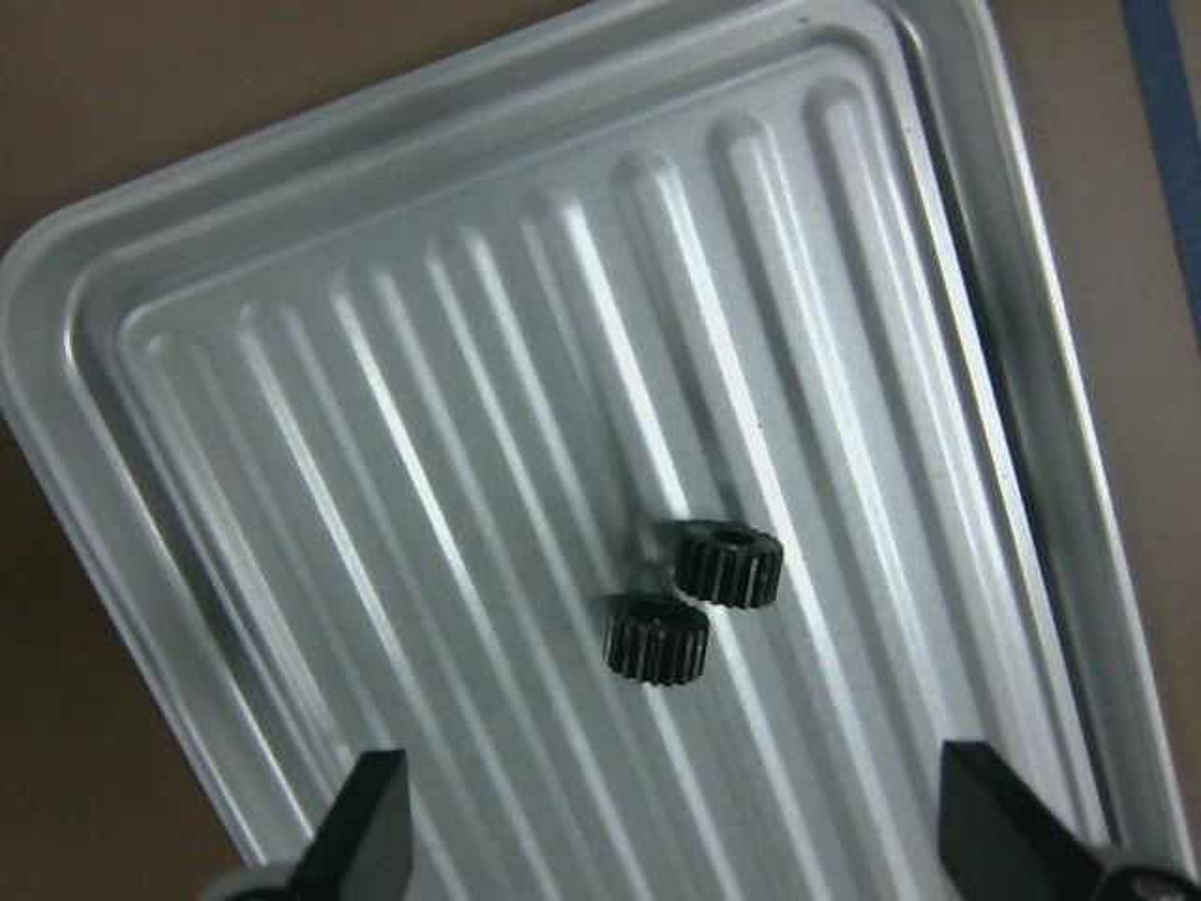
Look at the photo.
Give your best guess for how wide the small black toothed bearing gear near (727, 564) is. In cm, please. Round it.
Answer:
roughly 2 cm
